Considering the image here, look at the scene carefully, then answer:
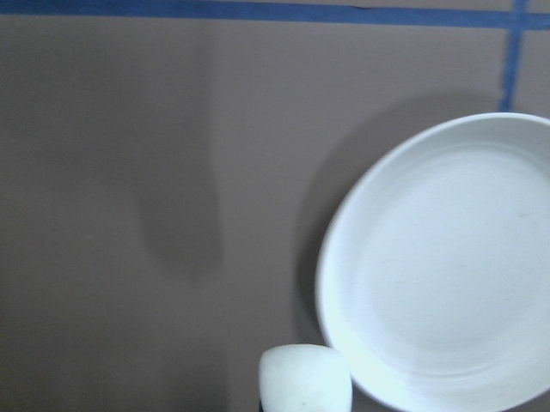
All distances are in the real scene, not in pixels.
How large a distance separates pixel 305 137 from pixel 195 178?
0.244 feet

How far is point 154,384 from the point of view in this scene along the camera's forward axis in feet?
0.911

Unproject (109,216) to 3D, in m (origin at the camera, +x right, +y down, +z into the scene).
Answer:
(-0.105, 0.005, 0.254)

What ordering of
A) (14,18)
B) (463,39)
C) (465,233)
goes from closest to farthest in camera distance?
(14,18), (463,39), (465,233)

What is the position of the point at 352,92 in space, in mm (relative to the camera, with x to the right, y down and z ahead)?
(49, -73, 251)

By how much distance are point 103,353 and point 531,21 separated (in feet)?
1.159

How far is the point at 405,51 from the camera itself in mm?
248

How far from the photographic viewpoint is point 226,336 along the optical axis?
10.83 inches

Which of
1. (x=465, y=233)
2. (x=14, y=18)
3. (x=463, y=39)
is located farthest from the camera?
(x=465, y=233)

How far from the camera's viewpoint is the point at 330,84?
0.249 meters

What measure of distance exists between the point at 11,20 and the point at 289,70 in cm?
16.3

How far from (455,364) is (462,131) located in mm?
166

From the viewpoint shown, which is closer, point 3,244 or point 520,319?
point 3,244

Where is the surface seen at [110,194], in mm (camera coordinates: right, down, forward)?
(-104, -9, 251)

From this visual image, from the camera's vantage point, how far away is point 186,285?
26.7cm

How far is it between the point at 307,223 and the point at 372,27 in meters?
0.129

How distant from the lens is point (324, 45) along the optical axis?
244 mm

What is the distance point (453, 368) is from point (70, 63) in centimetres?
32.5

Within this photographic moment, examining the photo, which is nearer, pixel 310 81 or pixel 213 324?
pixel 310 81

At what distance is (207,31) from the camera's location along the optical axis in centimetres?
23.8

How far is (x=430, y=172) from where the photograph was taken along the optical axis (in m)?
0.260

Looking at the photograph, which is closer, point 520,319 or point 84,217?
point 84,217

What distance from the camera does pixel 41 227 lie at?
0.251 m
